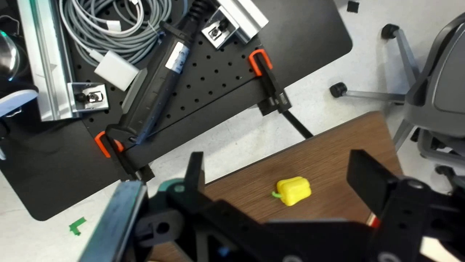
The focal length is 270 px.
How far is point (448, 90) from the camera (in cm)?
82.4
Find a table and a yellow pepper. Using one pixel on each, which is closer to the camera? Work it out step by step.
Table: at (334, 157), depth: about 54.6 cm
Yellow pepper: at (294, 190), depth: about 49.4 cm
Compare the depths: 49.4 < 54.6
Closer: yellow pepper
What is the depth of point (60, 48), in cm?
35.6
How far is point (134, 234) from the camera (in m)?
0.092
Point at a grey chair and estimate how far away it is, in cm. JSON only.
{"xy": [450, 87], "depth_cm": 82.1}
